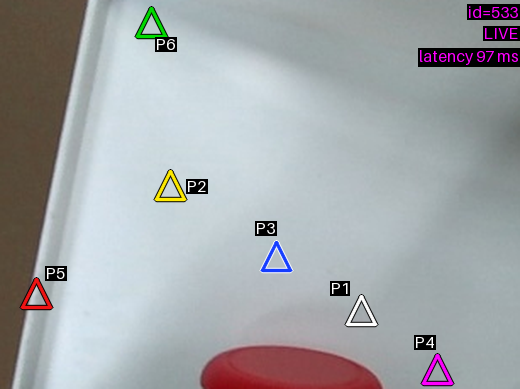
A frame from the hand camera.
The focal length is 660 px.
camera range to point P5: 151 millimeters
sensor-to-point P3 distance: 155 millimeters
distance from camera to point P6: 156 millimeters
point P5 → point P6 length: 67 millimeters
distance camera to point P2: 156 millimeters
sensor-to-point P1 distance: 154 millimeters
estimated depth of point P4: 153 millimeters
